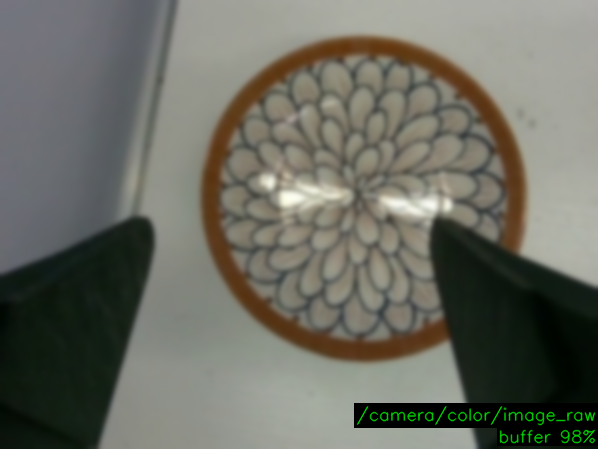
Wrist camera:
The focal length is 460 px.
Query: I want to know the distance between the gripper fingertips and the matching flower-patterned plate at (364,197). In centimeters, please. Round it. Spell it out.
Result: Seventeen centimetres
